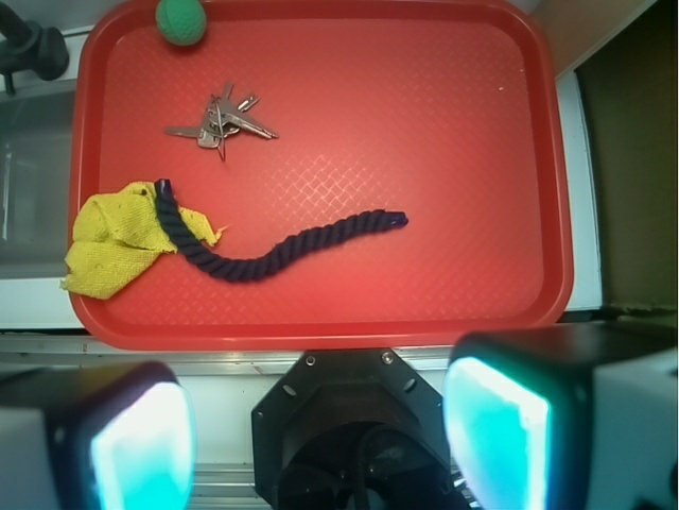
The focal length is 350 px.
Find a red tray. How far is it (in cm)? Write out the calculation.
Position in the image: (411, 106)
Edge pixels: (72, 175), (563, 175)
Size in pixels = 563 - 72 = 491 px
Physical size ≈ 41.1 cm
Distance from the camera = focal length * physical size / size in pixels = 350 * 41.1 / 491 = 29.3 cm
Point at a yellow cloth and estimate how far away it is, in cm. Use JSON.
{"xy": [119, 236], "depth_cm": 26.0}
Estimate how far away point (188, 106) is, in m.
0.29
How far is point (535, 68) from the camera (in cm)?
29.8
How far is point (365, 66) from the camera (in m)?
0.30
